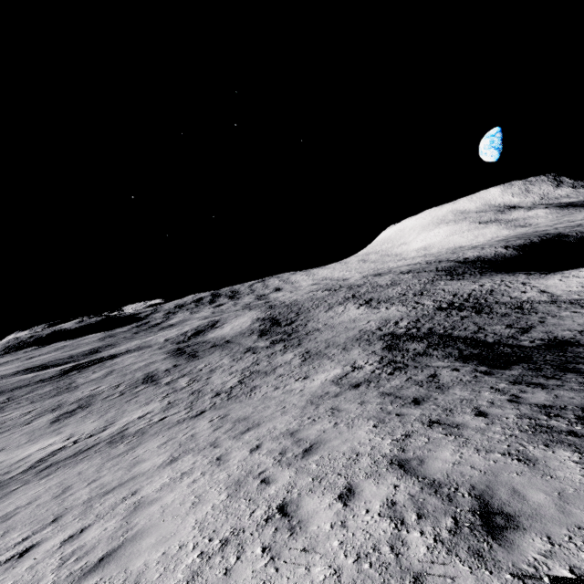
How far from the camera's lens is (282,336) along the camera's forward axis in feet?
141

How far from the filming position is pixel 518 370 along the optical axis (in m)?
11.1

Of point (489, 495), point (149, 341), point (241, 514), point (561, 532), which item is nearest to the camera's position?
point (561, 532)

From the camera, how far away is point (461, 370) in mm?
12586

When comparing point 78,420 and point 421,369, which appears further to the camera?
point 78,420

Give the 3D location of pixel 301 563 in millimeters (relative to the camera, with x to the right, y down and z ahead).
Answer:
(112, 3176, 3416)

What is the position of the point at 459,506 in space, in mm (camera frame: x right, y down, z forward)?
(2121, 2722, 3699)

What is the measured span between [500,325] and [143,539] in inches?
1114

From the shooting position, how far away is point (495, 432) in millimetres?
5621

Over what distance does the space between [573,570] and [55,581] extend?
6.87 meters

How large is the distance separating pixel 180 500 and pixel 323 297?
67.4 metres

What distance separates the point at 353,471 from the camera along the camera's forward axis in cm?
536

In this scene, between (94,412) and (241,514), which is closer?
(241,514)

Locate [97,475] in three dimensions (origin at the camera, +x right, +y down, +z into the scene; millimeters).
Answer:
(-6661, 6287, 9984)

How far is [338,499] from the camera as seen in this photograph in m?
4.56

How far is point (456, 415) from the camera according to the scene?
7.04m

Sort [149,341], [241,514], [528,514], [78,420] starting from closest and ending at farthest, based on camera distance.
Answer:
[528,514], [241,514], [78,420], [149,341]

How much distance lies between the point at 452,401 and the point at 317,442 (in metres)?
3.98

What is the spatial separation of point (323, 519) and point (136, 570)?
284cm

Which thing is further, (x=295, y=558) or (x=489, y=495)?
(x=489, y=495)

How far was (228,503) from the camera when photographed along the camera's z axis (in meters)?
5.38

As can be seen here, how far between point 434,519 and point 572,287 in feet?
136

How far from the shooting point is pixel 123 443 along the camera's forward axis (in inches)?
539
